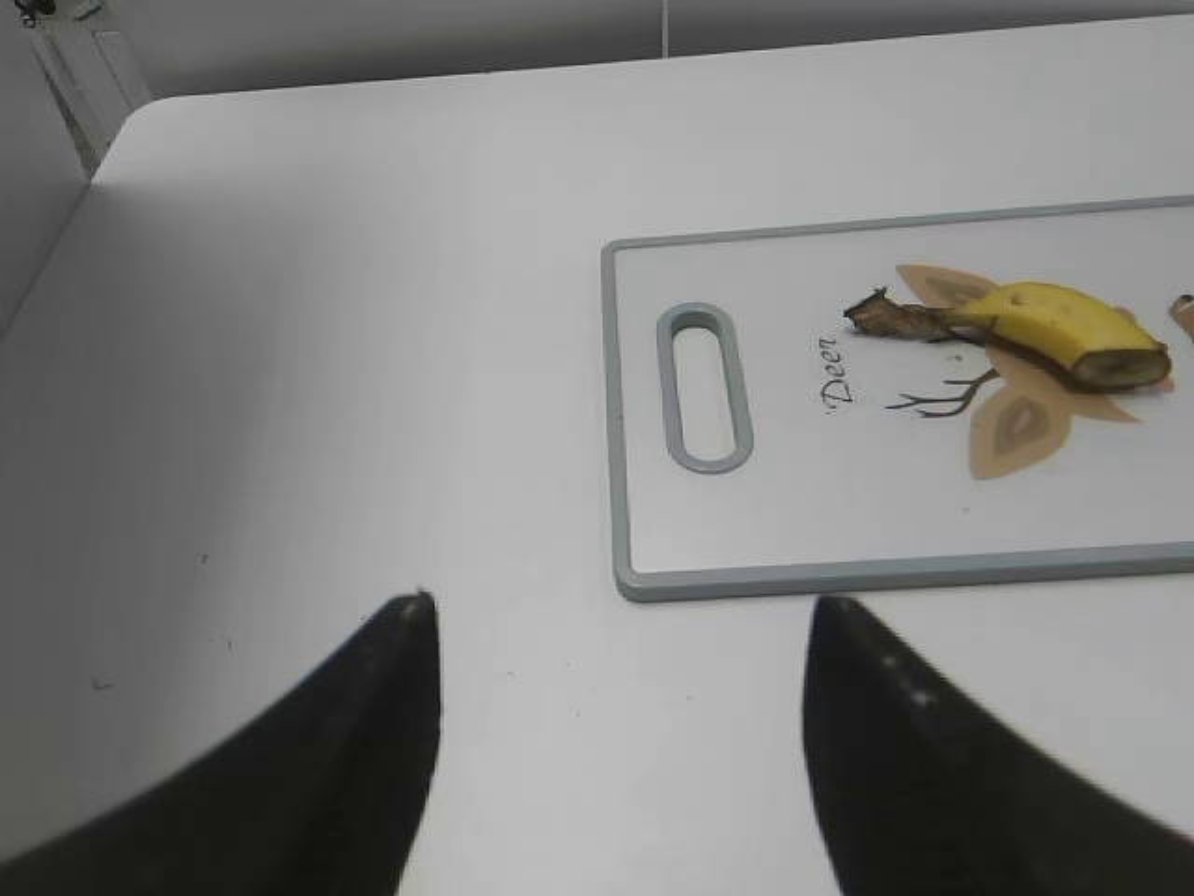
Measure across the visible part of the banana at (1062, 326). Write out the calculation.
Physical size ≈ 3.5 cm
Edge pixels: (1049, 357), (1078, 290)
Apparent size = √((1078 − 1049)² + (357 − 290)²) = 73 px
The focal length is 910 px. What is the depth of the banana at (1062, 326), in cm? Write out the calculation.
Distance = focal length × physical size ÷ apparent size = 910 × 3.5 ÷ 73 = 43.6 cm
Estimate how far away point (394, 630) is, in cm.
10.5
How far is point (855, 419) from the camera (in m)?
0.423
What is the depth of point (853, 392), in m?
0.434
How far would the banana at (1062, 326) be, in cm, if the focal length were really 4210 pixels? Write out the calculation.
Distance = focal length × physical size ÷ apparent size = 4210 × 3.5 ÷ 73 = 201.8 cm
